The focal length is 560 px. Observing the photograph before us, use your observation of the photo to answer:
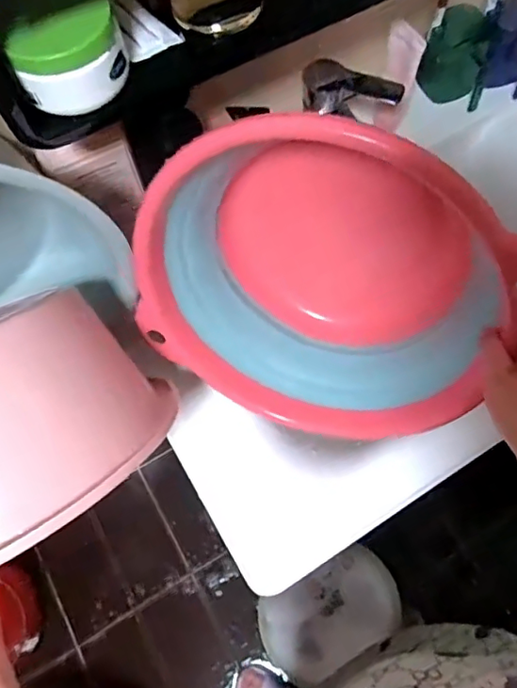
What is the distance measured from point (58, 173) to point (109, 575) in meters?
1.174

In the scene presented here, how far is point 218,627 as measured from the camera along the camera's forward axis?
1386mm

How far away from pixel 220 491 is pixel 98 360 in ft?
0.748

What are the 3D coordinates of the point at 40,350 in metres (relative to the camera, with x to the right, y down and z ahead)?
(-0.173, 0.005, 0.460)

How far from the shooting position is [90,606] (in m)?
1.427

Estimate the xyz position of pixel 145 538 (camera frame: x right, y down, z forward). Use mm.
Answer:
(-289, 506, 1480)

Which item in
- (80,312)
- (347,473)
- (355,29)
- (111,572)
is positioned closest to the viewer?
(80,312)

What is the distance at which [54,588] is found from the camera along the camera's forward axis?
1.431 m

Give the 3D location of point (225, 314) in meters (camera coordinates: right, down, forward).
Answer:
(-0.036, -0.033, 0.640)

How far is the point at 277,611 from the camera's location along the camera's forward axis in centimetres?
125.4

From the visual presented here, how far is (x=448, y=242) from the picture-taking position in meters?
0.548

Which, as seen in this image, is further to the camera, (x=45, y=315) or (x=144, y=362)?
(x=144, y=362)

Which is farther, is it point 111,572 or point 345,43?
point 111,572

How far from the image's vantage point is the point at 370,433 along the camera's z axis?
0.587 m

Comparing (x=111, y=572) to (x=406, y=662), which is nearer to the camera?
(x=406, y=662)

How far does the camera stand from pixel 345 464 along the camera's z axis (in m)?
0.604

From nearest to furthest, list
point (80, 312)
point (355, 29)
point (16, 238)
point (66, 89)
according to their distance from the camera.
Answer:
1. point (66, 89)
2. point (80, 312)
3. point (16, 238)
4. point (355, 29)

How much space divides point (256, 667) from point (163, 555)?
353 mm

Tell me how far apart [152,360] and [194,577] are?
38.18 inches

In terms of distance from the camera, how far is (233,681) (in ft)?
4.328

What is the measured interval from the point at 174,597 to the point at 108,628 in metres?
0.171

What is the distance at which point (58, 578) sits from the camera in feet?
4.724

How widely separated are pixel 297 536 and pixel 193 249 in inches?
12.80
